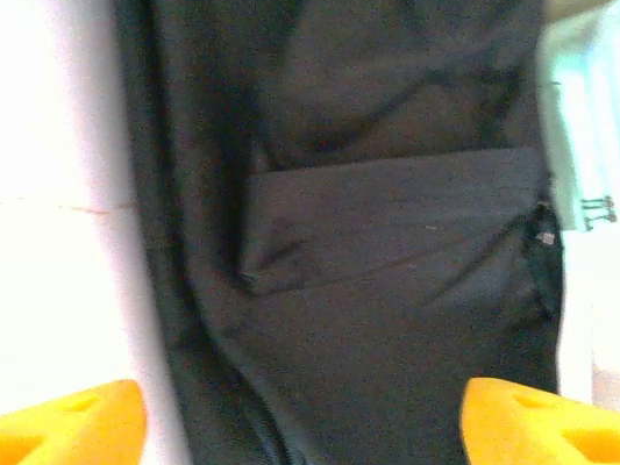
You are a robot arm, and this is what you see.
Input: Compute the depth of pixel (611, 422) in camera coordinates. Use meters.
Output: 0.072 meters
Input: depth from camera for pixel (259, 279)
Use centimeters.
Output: 18.6 centimeters
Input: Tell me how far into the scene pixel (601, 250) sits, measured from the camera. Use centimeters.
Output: 46.1 centimeters
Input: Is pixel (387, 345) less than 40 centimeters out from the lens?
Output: yep
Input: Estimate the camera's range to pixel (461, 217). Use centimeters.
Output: 26.7 centimeters
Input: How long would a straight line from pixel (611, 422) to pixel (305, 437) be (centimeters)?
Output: 14.4 centimeters
